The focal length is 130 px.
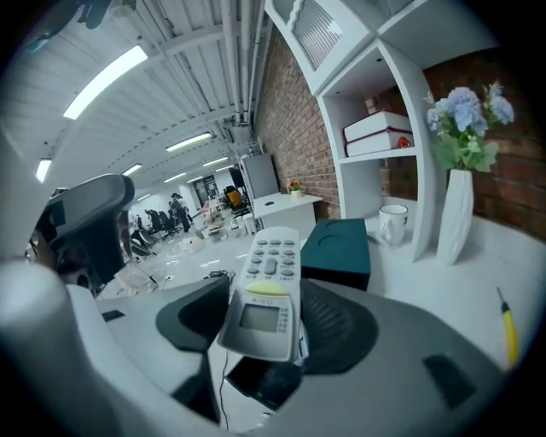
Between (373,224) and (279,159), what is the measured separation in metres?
1.899

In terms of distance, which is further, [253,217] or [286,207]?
[253,217]

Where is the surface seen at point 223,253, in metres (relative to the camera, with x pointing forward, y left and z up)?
(2.172, 0.719, -0.619)

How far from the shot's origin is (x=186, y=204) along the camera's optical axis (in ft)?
11.875

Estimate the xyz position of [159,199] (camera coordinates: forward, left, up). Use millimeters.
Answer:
(3498, 3411, 609)

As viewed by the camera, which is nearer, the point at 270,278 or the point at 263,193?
the point at 270,278

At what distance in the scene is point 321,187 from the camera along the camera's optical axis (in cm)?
109.2

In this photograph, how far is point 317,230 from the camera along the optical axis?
0.362 meters

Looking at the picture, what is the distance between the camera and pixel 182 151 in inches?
126.97

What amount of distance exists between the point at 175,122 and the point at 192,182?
179.1 cm

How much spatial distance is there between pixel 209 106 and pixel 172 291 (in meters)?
3.312

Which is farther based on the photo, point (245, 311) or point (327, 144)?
point (327, 144)

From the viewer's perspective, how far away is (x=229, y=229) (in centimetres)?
275.2

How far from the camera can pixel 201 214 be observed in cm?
354.0

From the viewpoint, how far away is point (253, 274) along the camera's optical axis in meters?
0.099

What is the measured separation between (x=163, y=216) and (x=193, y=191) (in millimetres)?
1335

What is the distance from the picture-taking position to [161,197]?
3502 mm

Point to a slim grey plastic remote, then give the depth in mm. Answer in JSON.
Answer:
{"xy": [266, 294], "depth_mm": 87}
